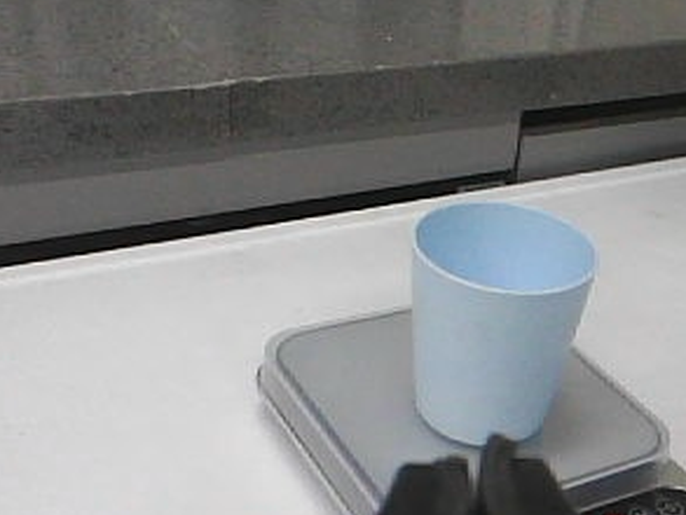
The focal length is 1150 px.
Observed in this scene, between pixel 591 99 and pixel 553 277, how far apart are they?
338mm

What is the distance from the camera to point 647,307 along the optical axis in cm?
64.9

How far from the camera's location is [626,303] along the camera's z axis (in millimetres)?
653

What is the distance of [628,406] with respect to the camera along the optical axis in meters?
0.500

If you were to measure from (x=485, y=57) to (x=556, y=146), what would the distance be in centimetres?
11.2

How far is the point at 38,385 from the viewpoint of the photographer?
552 millimetres

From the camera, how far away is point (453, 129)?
74.4 cm

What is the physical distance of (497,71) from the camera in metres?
0.726

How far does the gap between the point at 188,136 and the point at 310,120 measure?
74 millimetres

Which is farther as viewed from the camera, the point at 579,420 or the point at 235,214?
the point at 235,214

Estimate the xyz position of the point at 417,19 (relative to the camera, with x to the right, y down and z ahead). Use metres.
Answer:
(0.051, -0.161, 0.779)

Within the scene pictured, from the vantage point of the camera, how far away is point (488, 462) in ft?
0.418

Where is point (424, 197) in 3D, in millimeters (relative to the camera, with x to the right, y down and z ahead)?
(55, -40, 772)

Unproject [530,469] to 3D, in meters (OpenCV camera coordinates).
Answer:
(0.020, 0.023, 0.122)

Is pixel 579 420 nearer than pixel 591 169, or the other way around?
pixel 579 420

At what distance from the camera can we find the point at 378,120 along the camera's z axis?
27.52 inches

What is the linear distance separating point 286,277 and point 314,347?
0.129 meters

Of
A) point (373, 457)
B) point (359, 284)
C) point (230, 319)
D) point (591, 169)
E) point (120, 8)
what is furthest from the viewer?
point (591, 169)

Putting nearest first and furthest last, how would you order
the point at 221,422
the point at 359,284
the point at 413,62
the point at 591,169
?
the point at 221,422 → the point at 359,284 → the point at 413,62 → the point at 591,169

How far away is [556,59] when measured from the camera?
74.5cm

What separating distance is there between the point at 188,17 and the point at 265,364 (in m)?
0.301

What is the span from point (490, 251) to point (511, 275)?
14 millimetres

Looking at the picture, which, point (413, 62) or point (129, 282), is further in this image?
point (413, 62)
